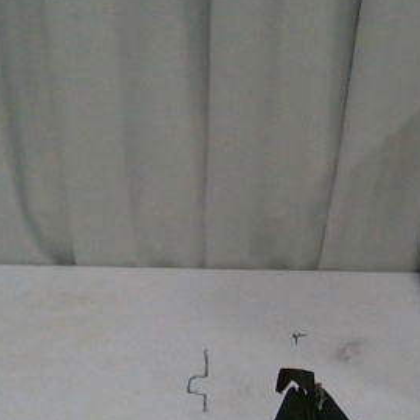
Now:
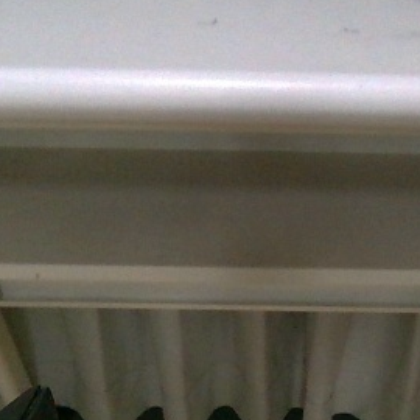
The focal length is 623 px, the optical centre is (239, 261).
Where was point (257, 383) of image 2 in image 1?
hidden
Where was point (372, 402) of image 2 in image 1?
hidden
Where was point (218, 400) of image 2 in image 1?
hidden
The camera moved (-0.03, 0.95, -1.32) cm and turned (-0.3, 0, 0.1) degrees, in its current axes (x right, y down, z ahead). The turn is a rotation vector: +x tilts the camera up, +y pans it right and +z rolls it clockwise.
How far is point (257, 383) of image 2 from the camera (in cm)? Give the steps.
Same point in image 1: hidden, so can't triangulate
Depth by eye ≈ 87.9 cm
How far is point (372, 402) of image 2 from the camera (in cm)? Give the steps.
Same point in image 1: hidden, so can't triangulate
Depth by eye ≈ 90.8 cm
